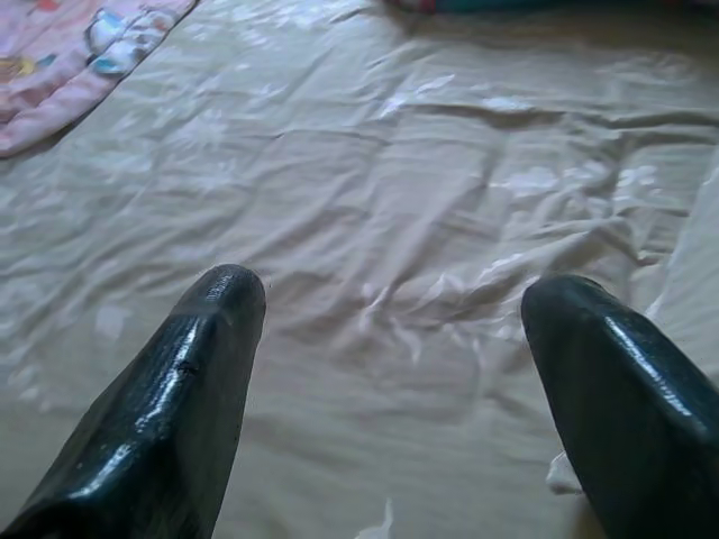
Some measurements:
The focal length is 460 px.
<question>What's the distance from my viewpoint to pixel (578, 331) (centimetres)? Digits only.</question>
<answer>7.9</answer>
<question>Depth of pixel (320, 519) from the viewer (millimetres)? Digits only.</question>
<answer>318</answer>
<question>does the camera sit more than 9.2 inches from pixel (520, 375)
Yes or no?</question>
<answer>yes</answer>
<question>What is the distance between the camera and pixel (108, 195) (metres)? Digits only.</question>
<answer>0.538</answer>
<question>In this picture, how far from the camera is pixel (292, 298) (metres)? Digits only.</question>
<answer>0.435</answer>
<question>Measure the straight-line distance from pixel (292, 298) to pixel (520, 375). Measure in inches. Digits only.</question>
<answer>8.6</answer>
